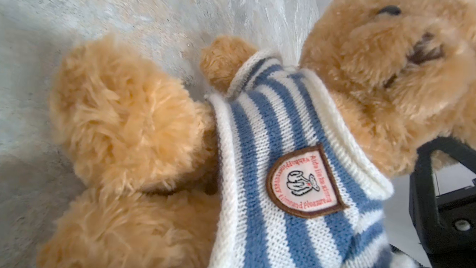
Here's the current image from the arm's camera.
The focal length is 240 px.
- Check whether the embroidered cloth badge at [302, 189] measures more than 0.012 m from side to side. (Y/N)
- Y
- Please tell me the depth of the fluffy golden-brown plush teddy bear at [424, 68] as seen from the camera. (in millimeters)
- It's roughly 112 mm from the lens.
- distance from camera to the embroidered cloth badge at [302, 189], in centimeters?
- About 9.2 cm from the camera.
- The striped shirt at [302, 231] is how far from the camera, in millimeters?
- Estimated at 92 mm.
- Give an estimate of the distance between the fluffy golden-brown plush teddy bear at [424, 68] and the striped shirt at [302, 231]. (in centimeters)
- Somewhere around 9.4 cm.
